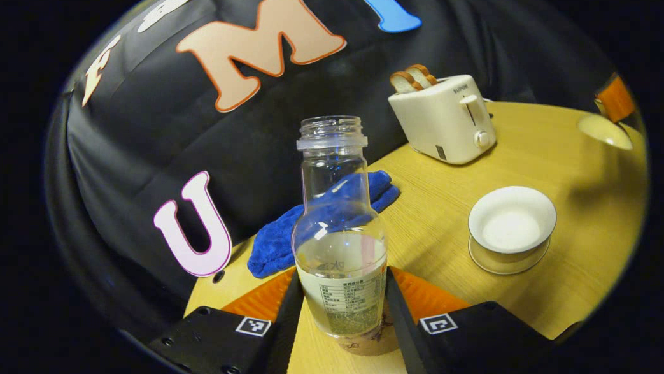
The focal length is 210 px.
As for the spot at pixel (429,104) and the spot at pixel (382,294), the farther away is the spot at pixel (429,104).
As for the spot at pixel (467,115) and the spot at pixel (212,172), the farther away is the spot at pixel (212,172).
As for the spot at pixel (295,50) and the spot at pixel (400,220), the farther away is the spot at pixel (295,50).
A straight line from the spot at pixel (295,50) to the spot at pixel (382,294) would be 517 millimeters long.
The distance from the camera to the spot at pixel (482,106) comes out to 246 millimeters.
